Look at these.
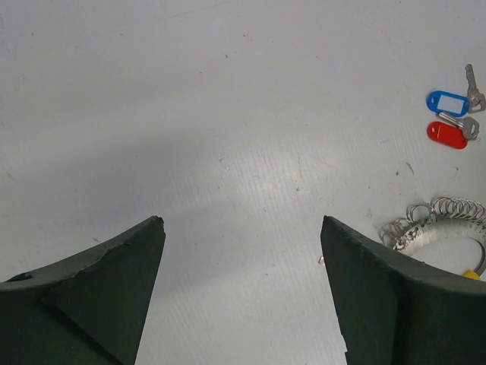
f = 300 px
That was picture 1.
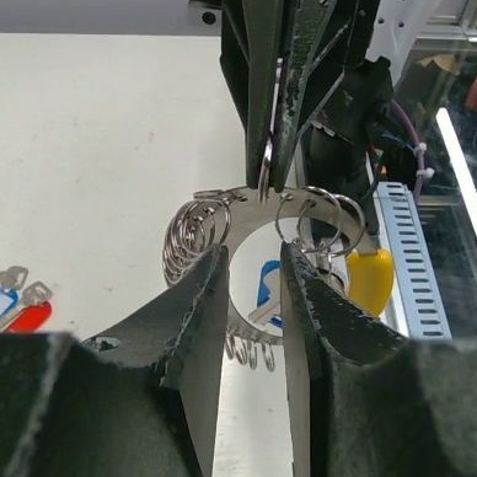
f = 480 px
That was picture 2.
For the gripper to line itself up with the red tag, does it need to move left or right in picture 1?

right

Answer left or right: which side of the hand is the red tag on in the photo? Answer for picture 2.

left

